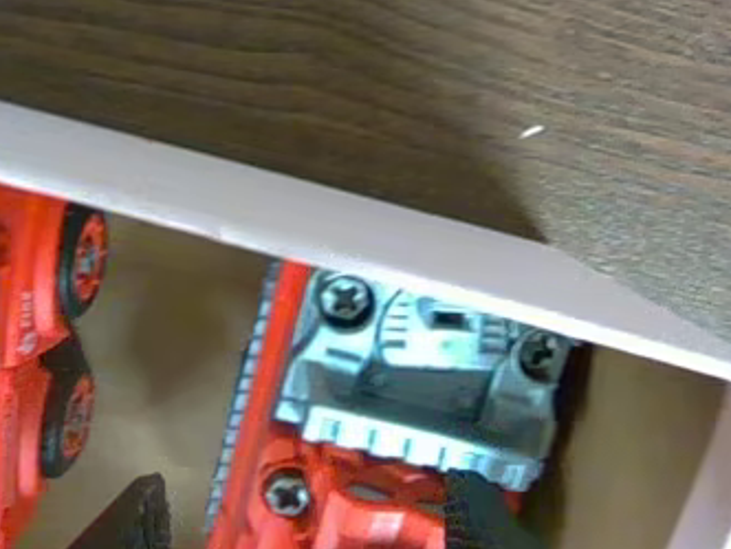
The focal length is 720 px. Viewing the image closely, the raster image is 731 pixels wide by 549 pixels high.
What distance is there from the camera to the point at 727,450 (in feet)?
0.36

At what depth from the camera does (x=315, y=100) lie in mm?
186

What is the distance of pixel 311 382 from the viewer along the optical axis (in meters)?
0.14

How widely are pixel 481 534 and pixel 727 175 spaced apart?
159 millimetres

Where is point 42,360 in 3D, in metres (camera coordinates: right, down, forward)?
(-0.076, 0.020, 0.161)

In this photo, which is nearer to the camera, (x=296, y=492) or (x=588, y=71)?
(x=296, y=492)

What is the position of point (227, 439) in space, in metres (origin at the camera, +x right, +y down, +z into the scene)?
(-0.033, 0.039, 0.169)

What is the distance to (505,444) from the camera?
14.2 cm

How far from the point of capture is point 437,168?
0.634 ft

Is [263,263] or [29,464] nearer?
[29,464]

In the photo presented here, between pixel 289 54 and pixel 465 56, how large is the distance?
0.05 metres

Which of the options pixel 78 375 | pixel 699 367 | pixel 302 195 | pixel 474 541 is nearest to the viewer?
pixel 474 541

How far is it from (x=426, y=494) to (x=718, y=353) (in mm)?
61

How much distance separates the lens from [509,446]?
0.14 m

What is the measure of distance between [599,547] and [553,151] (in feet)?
0.33

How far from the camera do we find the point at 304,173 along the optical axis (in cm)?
19.0

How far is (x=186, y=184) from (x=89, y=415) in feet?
0.33

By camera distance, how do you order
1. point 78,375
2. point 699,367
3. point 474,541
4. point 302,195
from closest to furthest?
point 474,541
point 699,367
point 302,195
point 78,375

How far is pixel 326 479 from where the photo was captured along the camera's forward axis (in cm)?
13.9

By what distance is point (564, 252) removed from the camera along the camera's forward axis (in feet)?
0.66

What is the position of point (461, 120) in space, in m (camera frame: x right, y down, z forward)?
(0.025, -0.041, 0.191)

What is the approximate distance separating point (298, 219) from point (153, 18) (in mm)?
96
